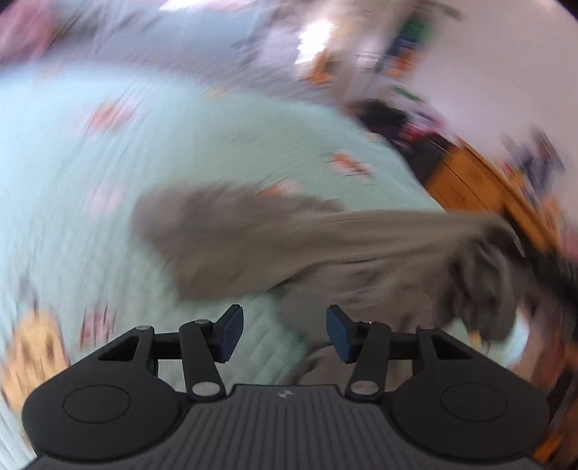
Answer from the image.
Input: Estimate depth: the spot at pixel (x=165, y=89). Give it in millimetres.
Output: Maybe 586 millimetres.
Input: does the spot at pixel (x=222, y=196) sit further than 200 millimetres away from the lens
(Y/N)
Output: Y
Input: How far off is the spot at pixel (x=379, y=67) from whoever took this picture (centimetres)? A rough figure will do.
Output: That's 225 centimetres.
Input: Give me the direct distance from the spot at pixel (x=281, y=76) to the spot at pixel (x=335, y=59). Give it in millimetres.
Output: Close to 1835 millimetres.
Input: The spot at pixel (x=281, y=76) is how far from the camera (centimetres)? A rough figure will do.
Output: Around 131 centimetres.
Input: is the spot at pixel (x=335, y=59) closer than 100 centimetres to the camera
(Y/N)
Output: N
